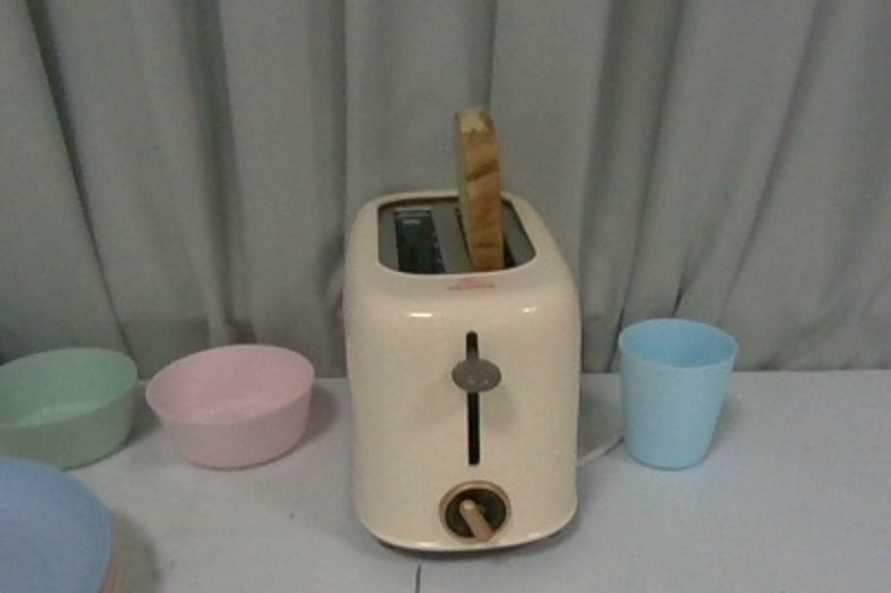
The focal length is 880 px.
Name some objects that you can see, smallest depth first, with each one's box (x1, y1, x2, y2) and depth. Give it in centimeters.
cream toaster: [343, 190, 579, 551], 42.5 cm
bread slice: [455, 108, 504, 272], 48.8 cm
light blue cup: [619, 319, 738, 469], 55.2 cm
pink bowl: [146, 345, 314, 469], 67.5 cm

